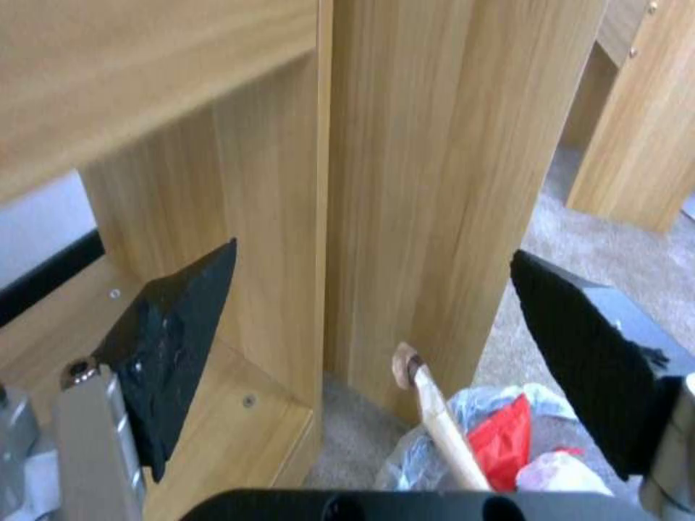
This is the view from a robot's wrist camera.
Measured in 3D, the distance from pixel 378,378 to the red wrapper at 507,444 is 0.277 m.
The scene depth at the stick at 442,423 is 0.216 m.
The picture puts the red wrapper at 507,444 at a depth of 0.229 m.
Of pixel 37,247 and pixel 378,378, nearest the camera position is pixel 378,378.
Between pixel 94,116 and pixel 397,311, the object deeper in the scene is pixel 397,311.
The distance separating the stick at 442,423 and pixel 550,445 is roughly 0.087 m.
